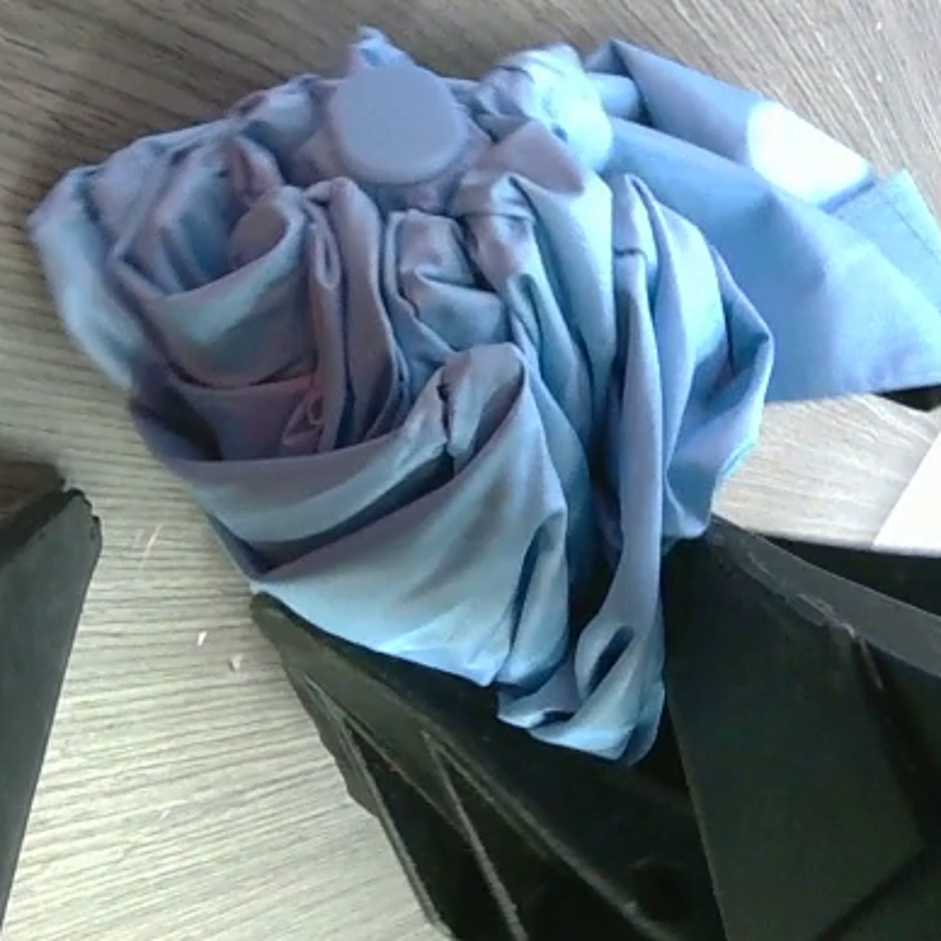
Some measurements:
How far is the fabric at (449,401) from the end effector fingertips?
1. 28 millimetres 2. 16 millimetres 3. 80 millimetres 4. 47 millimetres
4
